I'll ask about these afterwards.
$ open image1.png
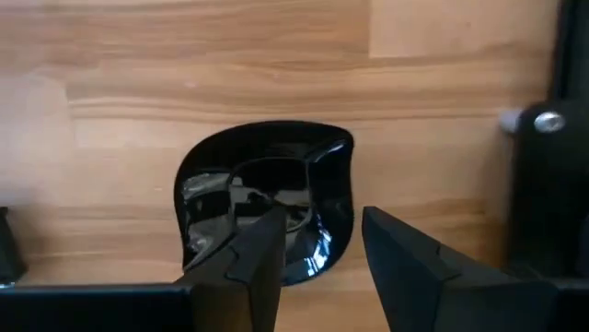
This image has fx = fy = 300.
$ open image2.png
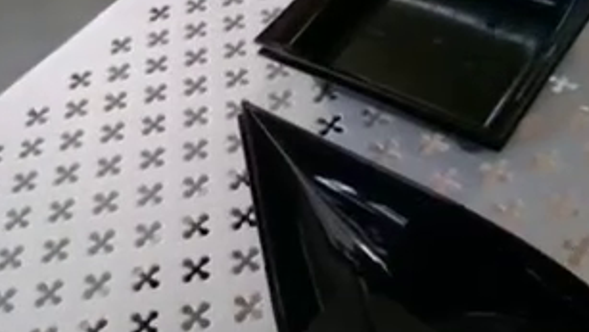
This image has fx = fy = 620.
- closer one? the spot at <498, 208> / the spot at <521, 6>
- the spot at <498, 208>
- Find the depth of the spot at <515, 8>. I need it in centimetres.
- 13.9 centimetres
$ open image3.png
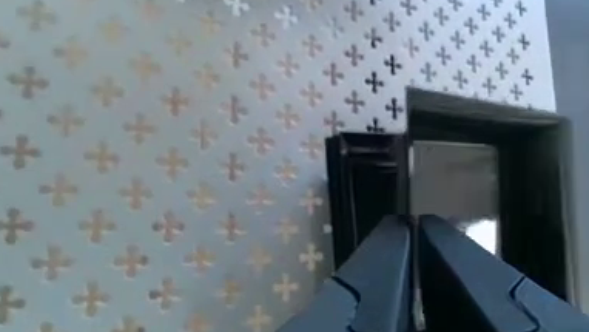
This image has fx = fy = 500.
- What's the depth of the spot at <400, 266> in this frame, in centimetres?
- 7.8 centimetres
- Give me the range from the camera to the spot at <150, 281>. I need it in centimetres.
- 12.2 centimetres
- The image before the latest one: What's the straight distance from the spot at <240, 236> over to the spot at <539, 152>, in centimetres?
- 6.1 centimetres
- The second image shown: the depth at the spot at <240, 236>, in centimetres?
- 12.2 centimetres
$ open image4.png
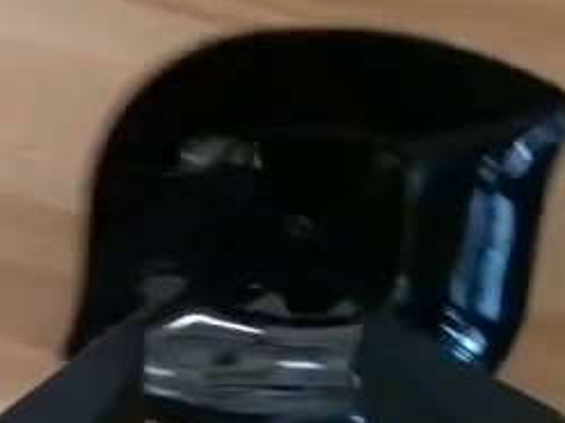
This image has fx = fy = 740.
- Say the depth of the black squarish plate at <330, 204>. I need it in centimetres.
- 15.8 centimetres
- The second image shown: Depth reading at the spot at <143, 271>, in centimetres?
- 12.9 centimetres
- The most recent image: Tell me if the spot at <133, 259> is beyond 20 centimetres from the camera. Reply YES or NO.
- NO
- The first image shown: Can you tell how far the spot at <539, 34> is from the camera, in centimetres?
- 14.8 centimetres
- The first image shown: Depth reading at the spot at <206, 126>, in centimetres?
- 17.1 centimetres
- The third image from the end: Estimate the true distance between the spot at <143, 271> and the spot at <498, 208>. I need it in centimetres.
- 7.3 centimetres
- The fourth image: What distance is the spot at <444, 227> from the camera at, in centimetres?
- 15.9 centimetres
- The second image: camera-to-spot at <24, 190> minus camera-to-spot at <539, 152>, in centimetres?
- 2.9 centimetres
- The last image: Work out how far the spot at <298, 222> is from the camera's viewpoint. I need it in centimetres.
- 15.8 centimetres
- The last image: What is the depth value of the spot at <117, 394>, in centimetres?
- 7.9 centimetres
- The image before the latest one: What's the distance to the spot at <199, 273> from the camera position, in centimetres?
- 12.7 centimetres
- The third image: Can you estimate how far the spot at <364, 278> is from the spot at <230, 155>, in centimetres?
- 7.0 centimetres
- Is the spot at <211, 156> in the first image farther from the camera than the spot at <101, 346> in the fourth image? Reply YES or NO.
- YES
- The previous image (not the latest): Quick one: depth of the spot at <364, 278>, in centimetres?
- 7.4 centimetres
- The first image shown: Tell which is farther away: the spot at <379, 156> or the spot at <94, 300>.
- the spot at <379, 156>
